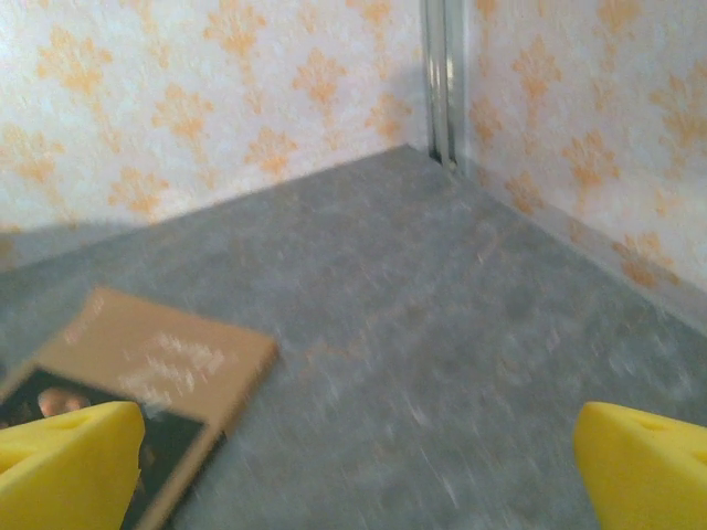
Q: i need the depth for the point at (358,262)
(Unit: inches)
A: 13.8 inches.
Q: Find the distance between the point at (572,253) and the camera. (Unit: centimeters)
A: 32.1 centimeters.
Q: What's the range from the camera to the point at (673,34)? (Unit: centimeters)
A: 26.2 centimeters.
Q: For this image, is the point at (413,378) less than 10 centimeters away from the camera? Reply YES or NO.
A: NO.
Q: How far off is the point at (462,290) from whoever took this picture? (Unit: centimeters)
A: 30.6 centimeters.
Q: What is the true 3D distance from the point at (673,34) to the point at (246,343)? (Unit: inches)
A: 12.8 inches.
